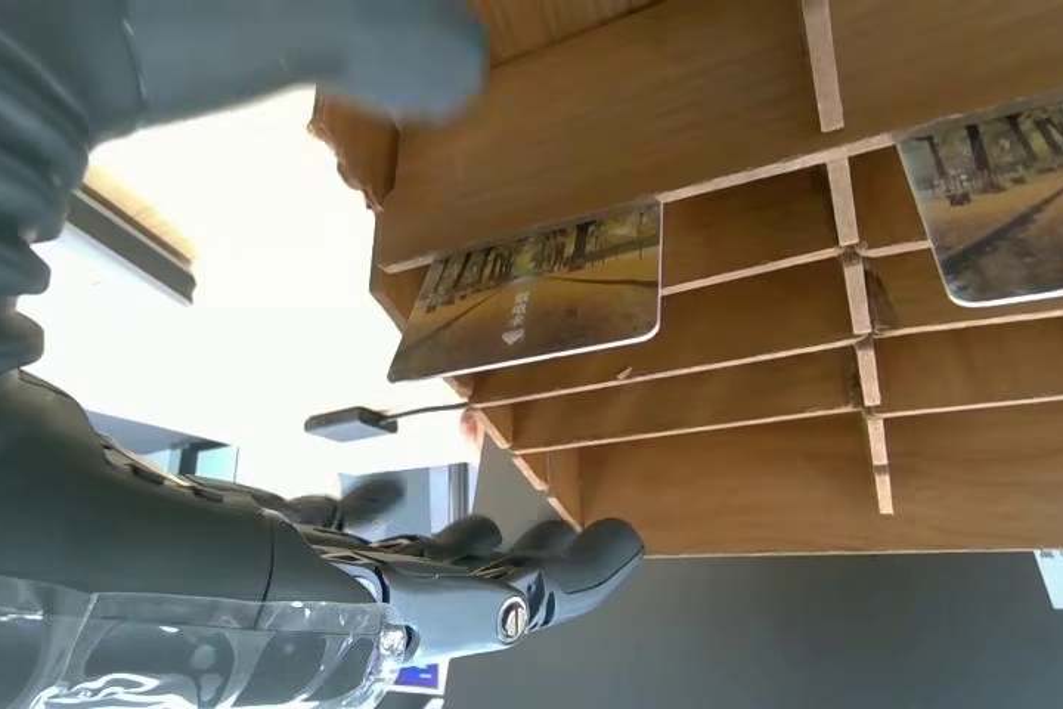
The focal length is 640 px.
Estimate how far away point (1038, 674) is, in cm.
23.4
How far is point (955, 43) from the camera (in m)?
0.11
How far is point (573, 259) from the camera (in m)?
0.13
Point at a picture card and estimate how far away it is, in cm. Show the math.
Location: (530, 288)
Edges: (401, 324), (658, 267)
Apparent size = sqrt((658 - 401)^2 + (324 - 267)^2) = 263 px
Actual size ≈ 5.7 cm
Depth = focal length * actual size / apparent size = 640 * 5.7 / 263 = 13.9 cm
